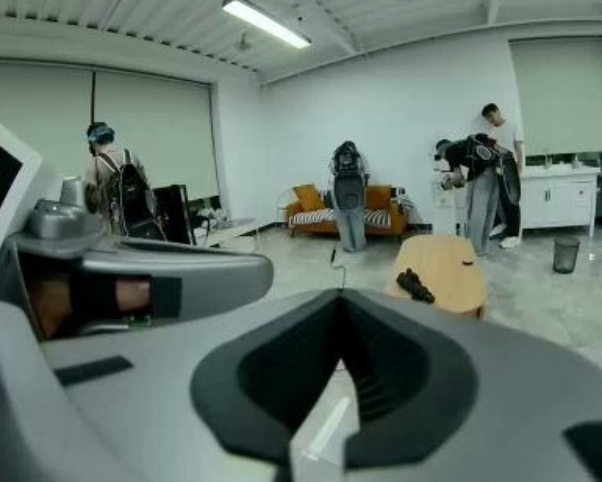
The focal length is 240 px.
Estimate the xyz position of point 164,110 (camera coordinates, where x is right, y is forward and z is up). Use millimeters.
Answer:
(-1878, 2678, 1602)

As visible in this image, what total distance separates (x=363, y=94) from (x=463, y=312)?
3096 millimetres

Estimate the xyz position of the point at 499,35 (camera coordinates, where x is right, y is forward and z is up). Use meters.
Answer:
(2.438, 1.549, 2.459)

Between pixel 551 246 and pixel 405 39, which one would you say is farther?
pixel 405 39

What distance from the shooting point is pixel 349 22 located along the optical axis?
79.84 inches

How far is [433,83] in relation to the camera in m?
2.266

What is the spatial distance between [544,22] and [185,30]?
4546 mm

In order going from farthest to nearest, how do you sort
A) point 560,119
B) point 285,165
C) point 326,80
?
point 285,165, point 326,80, point 560,119

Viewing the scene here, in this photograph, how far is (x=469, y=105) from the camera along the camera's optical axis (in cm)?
213.0

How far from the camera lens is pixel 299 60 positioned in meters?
3.006

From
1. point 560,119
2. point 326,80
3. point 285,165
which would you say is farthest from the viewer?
point 285,165

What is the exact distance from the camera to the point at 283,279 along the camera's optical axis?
8.012ft

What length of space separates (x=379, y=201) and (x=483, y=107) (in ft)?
6.182

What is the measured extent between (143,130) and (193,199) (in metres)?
1.138

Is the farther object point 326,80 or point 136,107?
point 326,80

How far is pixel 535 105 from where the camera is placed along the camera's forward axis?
1.711 m

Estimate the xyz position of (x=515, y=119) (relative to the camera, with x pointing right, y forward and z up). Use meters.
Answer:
(2.593, 1.879, 1.350)

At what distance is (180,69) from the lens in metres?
2.488

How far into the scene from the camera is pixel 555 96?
1.507m

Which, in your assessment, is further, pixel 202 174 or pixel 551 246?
pixel 202 174

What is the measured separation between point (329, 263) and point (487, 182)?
1800 millimetres

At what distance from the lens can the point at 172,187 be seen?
2517mm

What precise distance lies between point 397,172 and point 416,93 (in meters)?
1.142
